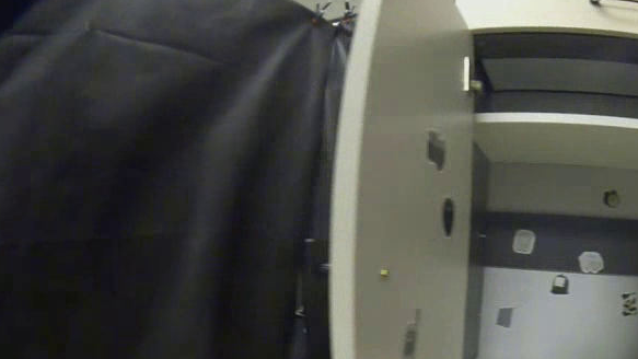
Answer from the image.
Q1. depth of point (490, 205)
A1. It's roughly 59.6 centimetres from the lens.

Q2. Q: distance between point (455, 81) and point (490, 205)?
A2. approx 37.1 centimetres

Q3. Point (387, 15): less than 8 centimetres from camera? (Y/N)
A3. N

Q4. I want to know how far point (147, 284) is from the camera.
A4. The camera is 52.3 centimetres from point (147, 284).

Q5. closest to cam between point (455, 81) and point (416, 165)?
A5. Should be point (416, 165).

